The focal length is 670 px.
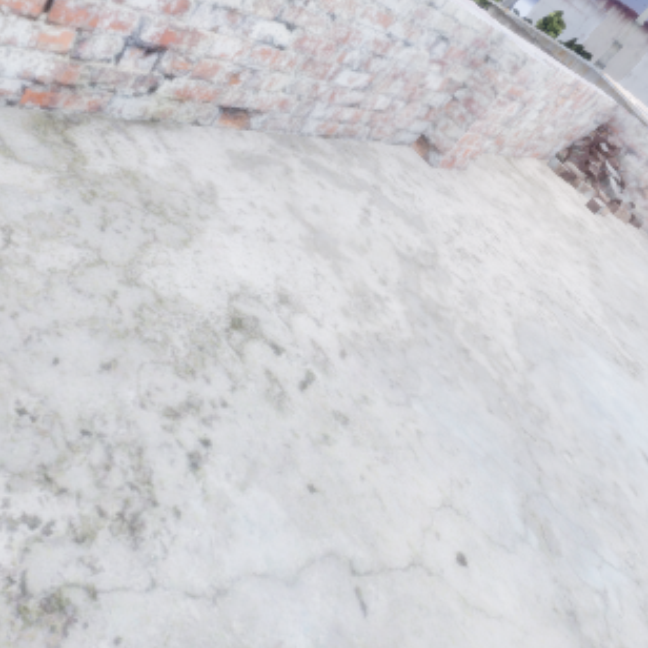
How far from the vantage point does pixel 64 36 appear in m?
1.68

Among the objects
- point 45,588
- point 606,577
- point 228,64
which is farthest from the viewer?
point 228,64

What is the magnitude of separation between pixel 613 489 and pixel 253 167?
5.58 feet

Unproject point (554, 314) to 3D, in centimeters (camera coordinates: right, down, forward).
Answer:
(114, -6, 341)

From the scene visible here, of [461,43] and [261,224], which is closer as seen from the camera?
[261,224]

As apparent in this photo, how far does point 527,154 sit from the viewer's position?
242 inches

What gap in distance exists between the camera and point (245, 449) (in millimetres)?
1444

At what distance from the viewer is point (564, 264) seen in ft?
14.0

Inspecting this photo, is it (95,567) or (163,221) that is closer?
(95,567)

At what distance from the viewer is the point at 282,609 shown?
4.07 ft

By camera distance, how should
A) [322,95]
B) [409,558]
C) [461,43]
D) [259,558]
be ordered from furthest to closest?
[461,43]
[322,95]
[409,558]
[259,558]

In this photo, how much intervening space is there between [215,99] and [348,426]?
1.30 meters

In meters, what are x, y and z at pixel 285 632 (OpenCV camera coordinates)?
(-0.07, 0.53, 1.21)

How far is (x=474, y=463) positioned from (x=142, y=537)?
3.60 ft

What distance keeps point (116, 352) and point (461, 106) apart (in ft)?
9.82

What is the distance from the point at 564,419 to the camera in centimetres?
258

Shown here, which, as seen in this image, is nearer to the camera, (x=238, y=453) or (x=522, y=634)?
(x=238, y=453)

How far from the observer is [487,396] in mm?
2317

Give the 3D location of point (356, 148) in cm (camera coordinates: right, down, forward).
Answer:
(16, -89, 333)

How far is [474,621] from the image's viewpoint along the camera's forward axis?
5.02 feet

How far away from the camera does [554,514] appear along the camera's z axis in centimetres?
206

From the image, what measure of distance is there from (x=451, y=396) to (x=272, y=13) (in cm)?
138

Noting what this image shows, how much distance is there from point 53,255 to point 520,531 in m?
1.39
